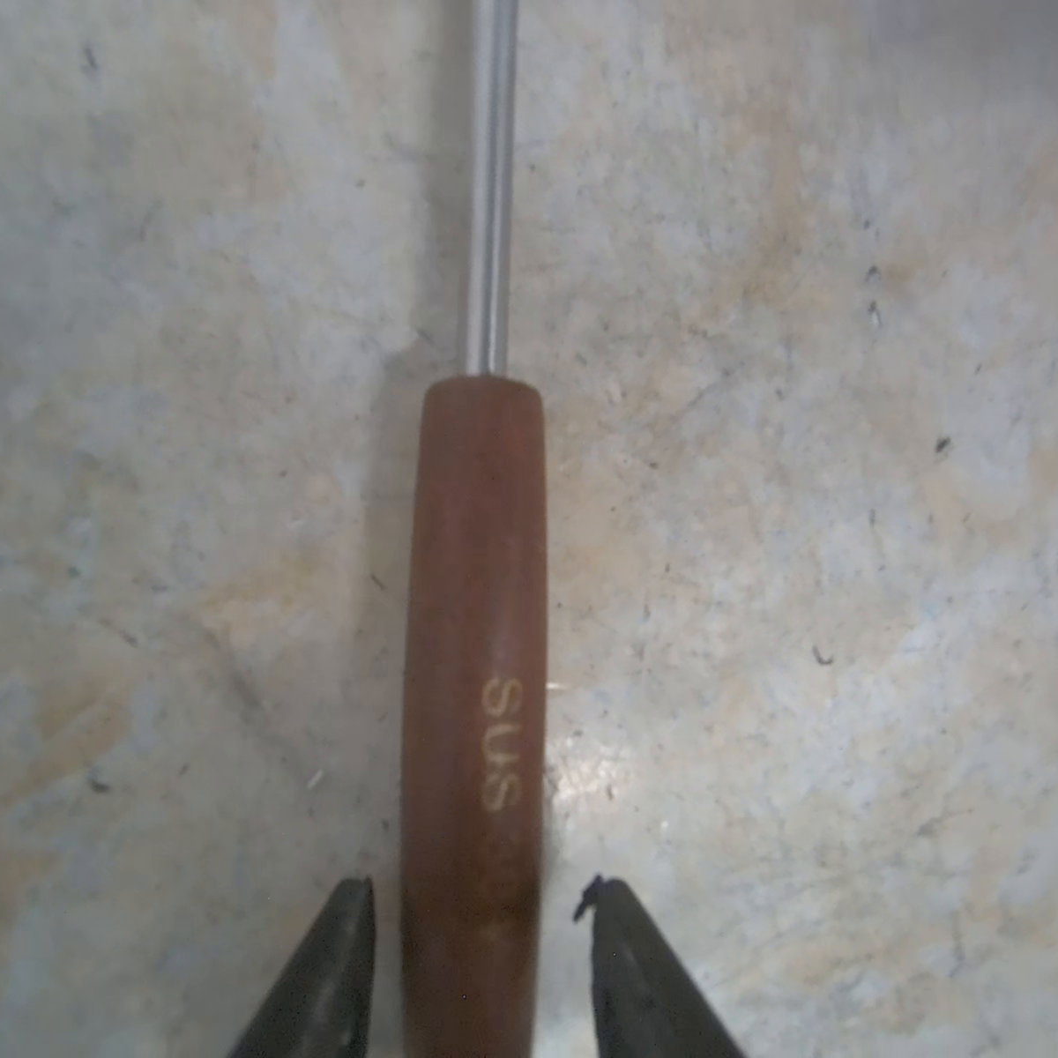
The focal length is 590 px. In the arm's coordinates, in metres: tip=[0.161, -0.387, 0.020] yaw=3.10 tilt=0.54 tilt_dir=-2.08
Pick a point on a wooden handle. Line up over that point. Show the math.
Wooden handle: pixel (476, 560)
Spot straight below the gripper: (466, 896)
Gap right in the image ≈ -0.001 m
Gap up in the image ≈ 0.050 m
Image right, in the arm's axes = (cos(yaw), sin(yaw)) = (cos(3.10), sin(3.10)) = (-0.999, 0.042)
Image up, in the arm's axes = (-sin(yaw), cos(yaw)) = (-0.042, -0.999)
Move = gap right * image right + gap up * image up = -0.001 * (-0.999, 0.042) + 0.050 * (-0.042, -0.999) = (-0.001, -0.050) m
Goal = tip + move = (0.161, -0.387) + (-0.001, -0.050) = (0.160, -0.437) m
Length of the move = sqrt((-0.001)^2 + (-0.050)^2) = 0.050 m
Lined up before the move (within 0.02 m)? 0.050 >= 0.02, so no
